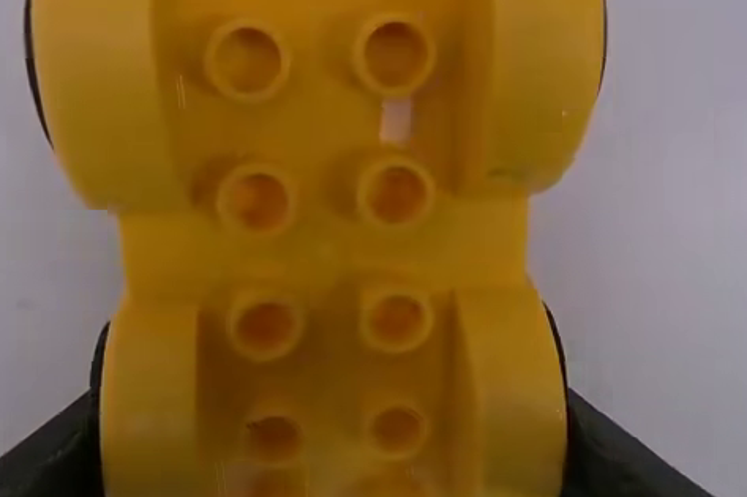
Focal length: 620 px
Q: Report fingertip-to-yellow wheeled block at column 321, row 41 range. Measure in cm.
A: 5.8 centimeters
